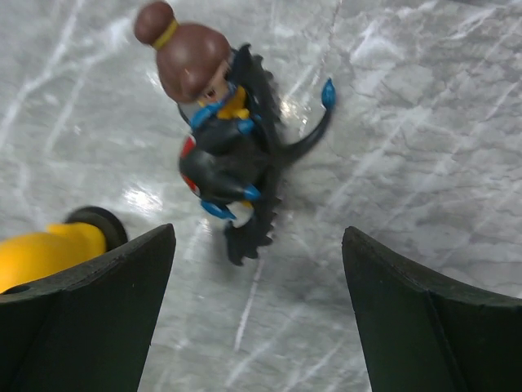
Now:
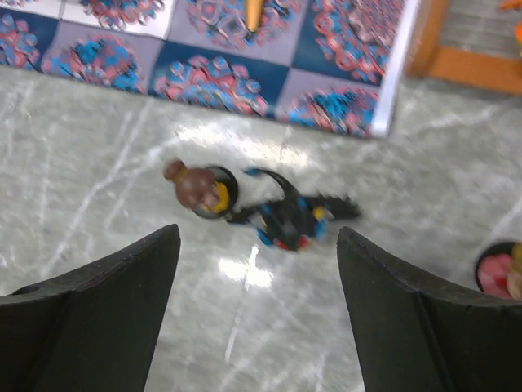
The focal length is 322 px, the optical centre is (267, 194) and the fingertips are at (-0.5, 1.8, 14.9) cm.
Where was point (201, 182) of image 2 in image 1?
[207, 44]
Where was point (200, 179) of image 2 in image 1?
[204, 38]
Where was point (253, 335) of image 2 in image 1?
[276, 309]
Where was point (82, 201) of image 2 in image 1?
[6, 110]
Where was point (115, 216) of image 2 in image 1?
[60, 135]
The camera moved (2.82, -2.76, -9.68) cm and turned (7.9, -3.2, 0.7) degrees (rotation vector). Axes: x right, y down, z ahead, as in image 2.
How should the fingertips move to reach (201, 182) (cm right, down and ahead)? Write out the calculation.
Match in image 1: (207, 44)
Lens distortion: small
Corrected for the turn = (207, 44) rotated by (-7.9, 3.2, -0.7) degrees = (227, 97)
Shift in y = 97 - 182 = -85 px
Pixels from centre = 97 - 194 = -97 px
Depth = (focal length * move down - pixels from centre * move ahead) / shift = (322 * (-2.76) - (-97) * (-9.68)) / (-85) = (-888.72 - 938.96) / (-85) = -1827.68 / (-85) = 21.5 cm
Right of the camera = (x - centre x) * depth / focal length = (201 - 267) * 21.5 / 322 = -4.4 cm
Down from the camera = (y - centre y) * depth / focal length = (182 - 194) * 21.5 / 322 = -0.8 cm
From the fingertips = (right, down, depth) - fingertips = (-4.4, -0.8, 21.5) - (-0.5, 1.8, 14.9) = (-3.9, -2.6, 6.6) cm
Would closing now pinch that exact spot? no
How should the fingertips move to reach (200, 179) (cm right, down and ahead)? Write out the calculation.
Match in image 1: (204, 38)
Lens distortion: small
Corrected for the turn = (204, 38) rotated by (-7.9, 3.2, -0.7) degrees = (224, 91)
Shift in y = 91 - 179 = -88 px
Pixels from centre = 91 - 194 = -103 px
Depth = (focal length * move down - pixels from centre * move ahead) / shift = (322 * (-2.76) - (-103) * (-9.68)) / (-88) = (-888.72 - 997.04) / (-88) = -1885.76 / (-88) = 21.4 cm
Right of the camera = (x - centre x) * depth / focal length = (200 - 267) * 21.4 / 322 = -4.5 cm
Down from the camera = (y - centre y) * depth / focal length = (179 - 194) * 21.4 / 322 = -1.0 cm
From the fingertips = (right, down, depth) - fingertips = (-4.5, -1.0, 21.4) - (-0.5, 1.8, 14.9) = (-4.0, -2.8, 6.5) cm
Would closing now pinch that exact spot? no
